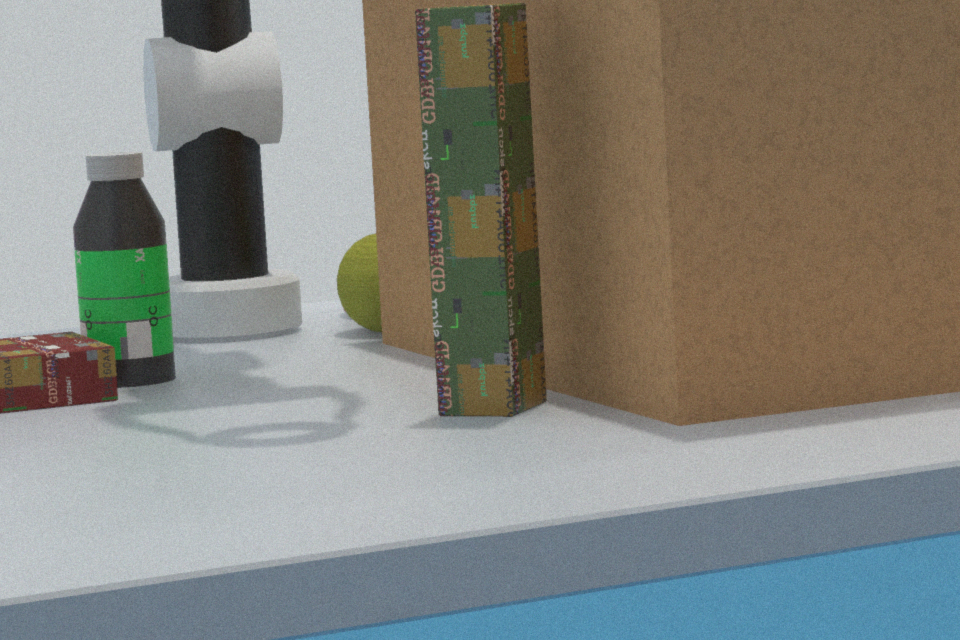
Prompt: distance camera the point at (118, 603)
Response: 95 centimeters.

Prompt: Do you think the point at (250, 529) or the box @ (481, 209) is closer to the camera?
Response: The point at (250, 529).

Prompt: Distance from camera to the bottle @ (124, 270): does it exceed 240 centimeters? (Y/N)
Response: N.

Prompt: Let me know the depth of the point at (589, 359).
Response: 130 centimeters.

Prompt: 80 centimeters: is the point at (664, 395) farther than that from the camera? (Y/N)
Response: Y.

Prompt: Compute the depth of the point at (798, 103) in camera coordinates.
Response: 122 centimeters.

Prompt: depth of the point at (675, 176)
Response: 120 centimeters.

